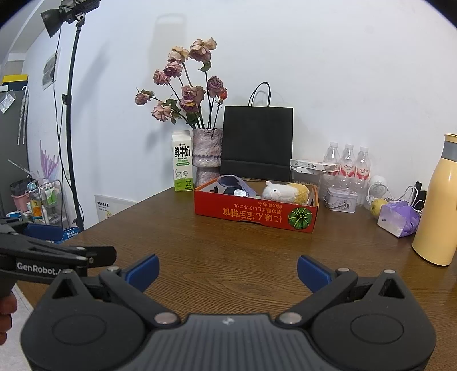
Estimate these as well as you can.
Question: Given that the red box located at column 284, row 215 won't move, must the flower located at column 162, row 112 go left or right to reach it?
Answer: Right

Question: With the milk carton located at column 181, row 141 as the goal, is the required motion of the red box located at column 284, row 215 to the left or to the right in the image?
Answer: Left

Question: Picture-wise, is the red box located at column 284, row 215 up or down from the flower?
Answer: Down

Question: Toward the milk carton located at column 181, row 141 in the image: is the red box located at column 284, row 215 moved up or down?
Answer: Up

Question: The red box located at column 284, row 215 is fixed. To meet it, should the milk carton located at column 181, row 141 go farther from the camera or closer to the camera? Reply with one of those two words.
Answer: Closer

